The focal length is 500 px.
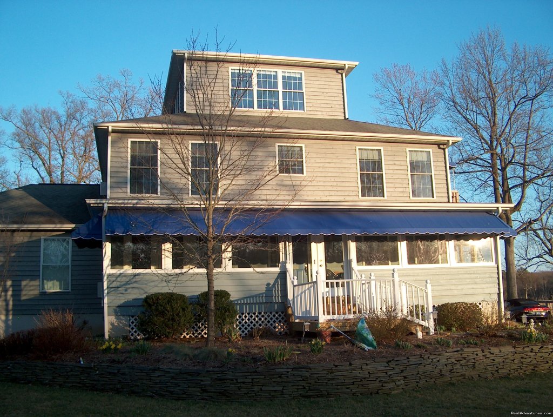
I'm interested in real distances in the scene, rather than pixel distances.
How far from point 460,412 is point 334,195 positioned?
8443mm

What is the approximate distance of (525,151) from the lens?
26938 millimetres

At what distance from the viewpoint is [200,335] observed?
503 inches

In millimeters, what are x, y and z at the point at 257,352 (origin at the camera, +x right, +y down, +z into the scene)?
(-368, 2770, 9586)

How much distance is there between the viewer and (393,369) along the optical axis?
28.5ft

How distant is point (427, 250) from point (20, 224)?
12.4m

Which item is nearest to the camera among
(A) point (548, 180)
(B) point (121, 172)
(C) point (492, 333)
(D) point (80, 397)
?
(D) point (80, 397)

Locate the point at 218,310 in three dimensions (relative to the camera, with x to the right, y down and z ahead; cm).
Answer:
(-140, 248, 1212)

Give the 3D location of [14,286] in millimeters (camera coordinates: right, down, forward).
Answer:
(-7812, 2317, 14867)

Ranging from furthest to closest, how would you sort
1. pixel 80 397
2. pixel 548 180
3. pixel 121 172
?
pixel 548 180, pixel 121 172, pixel 80 397

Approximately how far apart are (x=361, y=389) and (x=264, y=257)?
6.16 m

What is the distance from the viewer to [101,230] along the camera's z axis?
12.4 metres

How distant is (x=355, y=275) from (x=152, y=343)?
5.93 metres

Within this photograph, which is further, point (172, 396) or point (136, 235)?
point (136, 235)

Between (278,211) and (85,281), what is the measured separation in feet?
22.5

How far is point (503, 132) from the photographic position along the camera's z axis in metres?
27.4

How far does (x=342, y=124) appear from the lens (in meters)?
16.6

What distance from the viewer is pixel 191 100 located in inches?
642

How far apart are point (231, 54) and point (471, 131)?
57.2 feet

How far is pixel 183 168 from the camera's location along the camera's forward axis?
44.9ft

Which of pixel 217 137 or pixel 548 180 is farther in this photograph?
pixel 548 180

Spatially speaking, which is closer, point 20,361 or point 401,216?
point 20,361

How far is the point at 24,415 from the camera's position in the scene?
7.02 metres
